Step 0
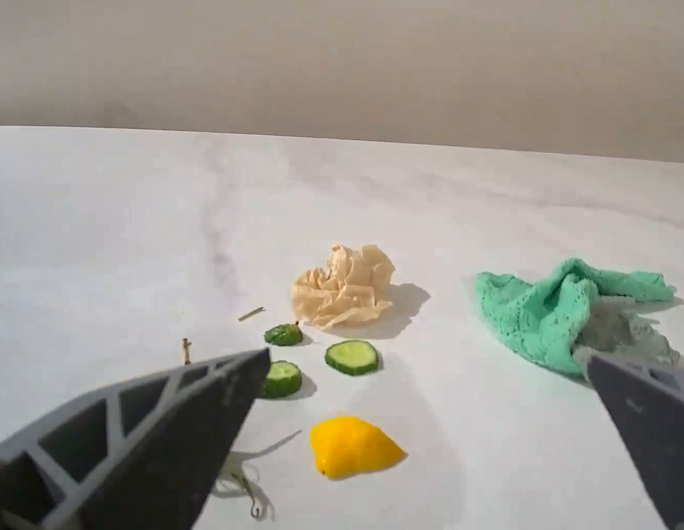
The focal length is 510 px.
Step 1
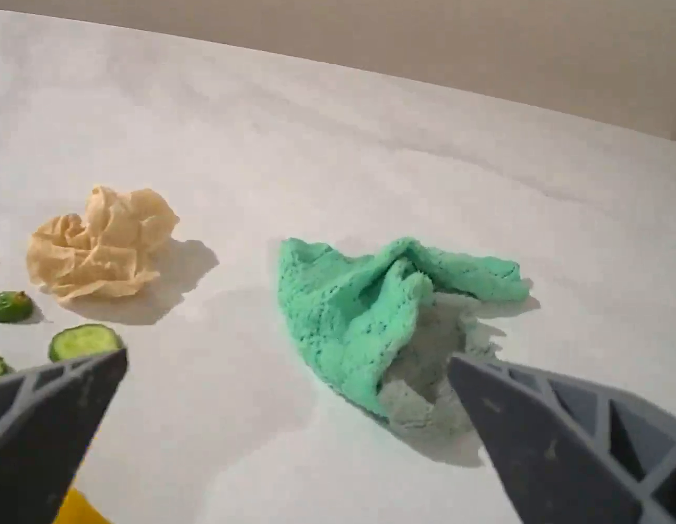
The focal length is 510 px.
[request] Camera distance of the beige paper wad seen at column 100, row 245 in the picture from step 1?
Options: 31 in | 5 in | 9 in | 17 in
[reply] 9 in
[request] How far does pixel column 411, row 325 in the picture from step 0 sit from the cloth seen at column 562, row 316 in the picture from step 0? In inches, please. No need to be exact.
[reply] 4 in
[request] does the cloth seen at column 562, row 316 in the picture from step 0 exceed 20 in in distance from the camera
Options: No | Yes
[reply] No
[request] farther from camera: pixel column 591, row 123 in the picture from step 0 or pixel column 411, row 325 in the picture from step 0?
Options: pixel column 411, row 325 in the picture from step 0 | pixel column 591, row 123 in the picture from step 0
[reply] pixel column 591, row 123 in the picture from step 0
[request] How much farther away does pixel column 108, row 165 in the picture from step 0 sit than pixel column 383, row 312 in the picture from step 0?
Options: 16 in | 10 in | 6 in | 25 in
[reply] 16 in
